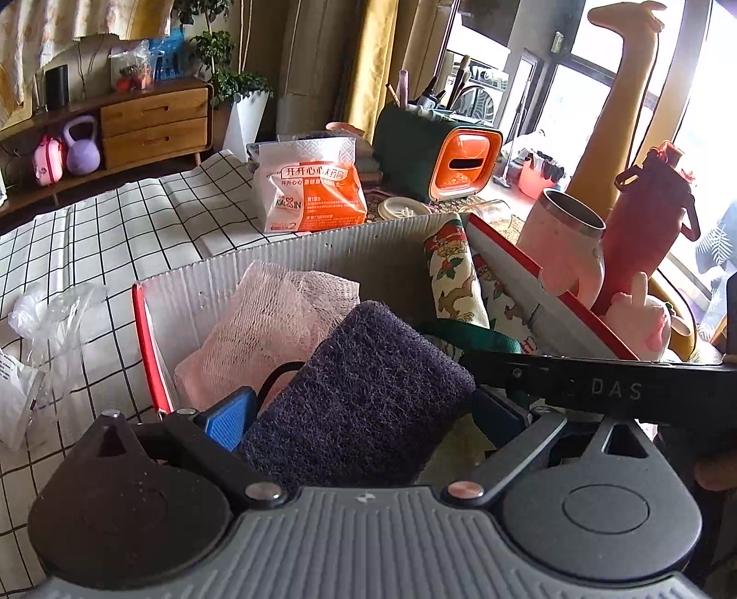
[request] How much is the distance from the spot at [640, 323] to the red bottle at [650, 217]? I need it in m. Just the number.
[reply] 0.134
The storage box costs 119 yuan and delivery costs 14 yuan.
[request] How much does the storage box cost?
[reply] 119 yuan
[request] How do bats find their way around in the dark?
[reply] Many bats make high-pitched calls and listen for the echoes.
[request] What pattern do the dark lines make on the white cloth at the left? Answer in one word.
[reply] Grid
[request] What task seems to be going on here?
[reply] A gripper is picking up a dark, rough pad from an open box or placing it inside.
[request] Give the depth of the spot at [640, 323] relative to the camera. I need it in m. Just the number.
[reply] 0.321
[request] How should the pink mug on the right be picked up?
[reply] Hold it by the handle or around its body and keep it upright in case there is liquid inside.
